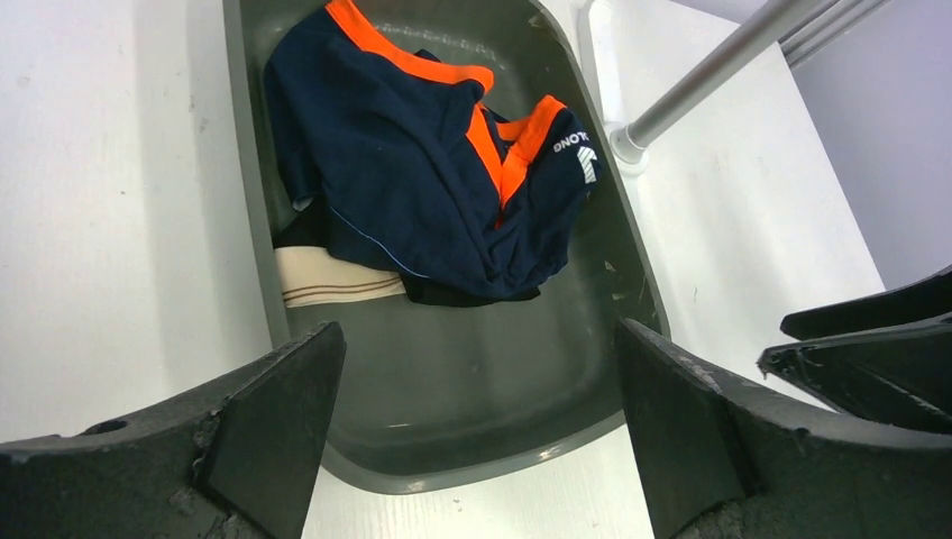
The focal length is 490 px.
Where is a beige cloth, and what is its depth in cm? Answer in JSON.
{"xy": [322, 280], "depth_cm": 28.4}
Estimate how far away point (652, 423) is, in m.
0.12
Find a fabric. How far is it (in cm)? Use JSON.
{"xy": [450, 188], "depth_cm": 29.4}
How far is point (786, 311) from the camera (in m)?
0.51
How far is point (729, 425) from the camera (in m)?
0.08
